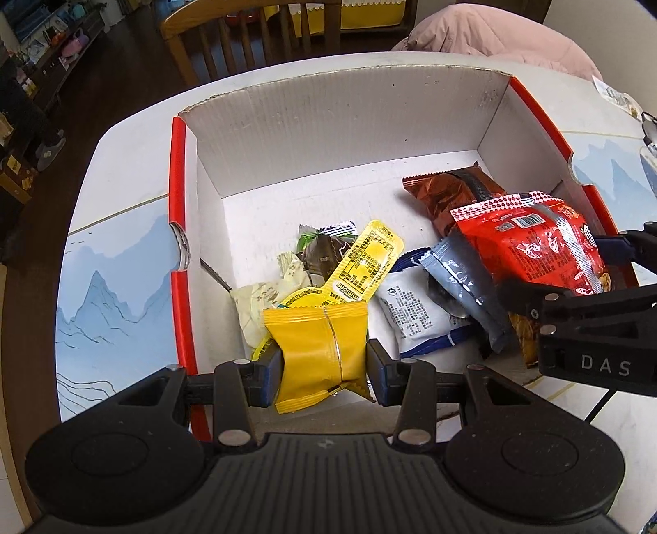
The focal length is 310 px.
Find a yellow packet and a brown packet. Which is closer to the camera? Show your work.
Yellow packet: pixel (322, 341), depth: about 14.6 cm
Brown packet: pixel (441, 192), depth: about 22.8 cm
Comparison: 14.6 < 22.8
Answer: yellow packet
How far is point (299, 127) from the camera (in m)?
0.223
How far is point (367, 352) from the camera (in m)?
0.142
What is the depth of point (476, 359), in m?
0.217
